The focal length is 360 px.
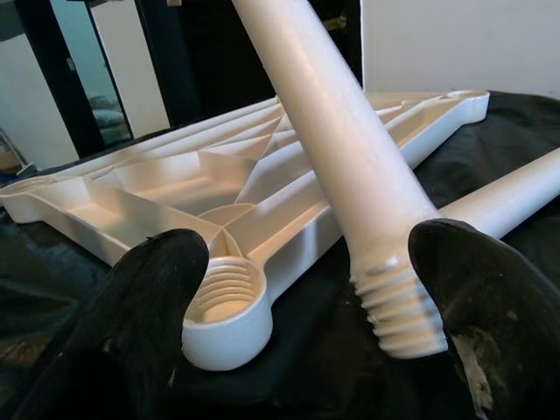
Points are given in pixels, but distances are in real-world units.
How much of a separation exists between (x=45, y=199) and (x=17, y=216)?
0.042 m

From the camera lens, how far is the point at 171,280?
0.076 m

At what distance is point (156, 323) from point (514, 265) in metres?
0.070

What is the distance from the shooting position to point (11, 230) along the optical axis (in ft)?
1.181

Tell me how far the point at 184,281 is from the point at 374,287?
2.72 inches

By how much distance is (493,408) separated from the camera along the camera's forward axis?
6.4cm

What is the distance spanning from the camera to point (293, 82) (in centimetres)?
14.8

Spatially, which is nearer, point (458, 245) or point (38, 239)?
point (458, 245)

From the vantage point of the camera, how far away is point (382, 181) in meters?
0.131

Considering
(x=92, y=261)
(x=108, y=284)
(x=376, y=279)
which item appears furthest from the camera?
(x=92, y=261)

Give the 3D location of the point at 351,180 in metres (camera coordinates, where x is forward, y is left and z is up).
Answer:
(0.134, -0.028, 0.009)

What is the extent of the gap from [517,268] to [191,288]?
7.1cm

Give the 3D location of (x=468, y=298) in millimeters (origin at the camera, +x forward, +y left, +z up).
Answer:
(73, -40, -20)

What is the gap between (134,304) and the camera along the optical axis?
63mm

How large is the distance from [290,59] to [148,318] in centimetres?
12.2

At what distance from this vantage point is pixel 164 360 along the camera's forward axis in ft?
0.231

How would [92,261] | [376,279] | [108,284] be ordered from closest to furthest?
[108,284]
[376,279]
[92,261]

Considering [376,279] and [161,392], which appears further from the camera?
[376,279]

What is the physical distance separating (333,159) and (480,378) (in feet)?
0.293

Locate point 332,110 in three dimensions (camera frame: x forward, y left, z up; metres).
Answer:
(0.141, -0.021, 0.037)

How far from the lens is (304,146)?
0.151m

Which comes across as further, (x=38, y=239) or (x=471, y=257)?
(x=38, y=239)

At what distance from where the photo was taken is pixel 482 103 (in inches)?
16.87
